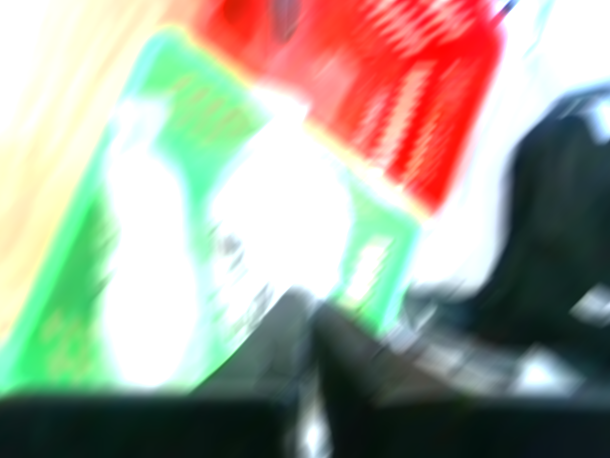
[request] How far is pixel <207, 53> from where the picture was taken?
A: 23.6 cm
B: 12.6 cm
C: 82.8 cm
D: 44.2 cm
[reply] B: 12.6 cm
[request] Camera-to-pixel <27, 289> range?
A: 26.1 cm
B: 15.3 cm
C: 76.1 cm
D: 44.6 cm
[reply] B: 15.3 cm
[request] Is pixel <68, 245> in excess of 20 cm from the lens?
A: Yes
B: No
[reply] B: No
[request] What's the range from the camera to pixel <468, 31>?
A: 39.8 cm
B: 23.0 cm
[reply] B: 23.0 cm
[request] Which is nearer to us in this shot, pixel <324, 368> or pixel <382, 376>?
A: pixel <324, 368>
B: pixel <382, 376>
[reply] B: pixel <382, 376>
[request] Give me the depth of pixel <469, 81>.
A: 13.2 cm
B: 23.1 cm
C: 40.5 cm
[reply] B: 23.1 cm
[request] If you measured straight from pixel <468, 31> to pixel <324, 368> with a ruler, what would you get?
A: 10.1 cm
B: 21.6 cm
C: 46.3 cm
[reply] B: 21.6 cm
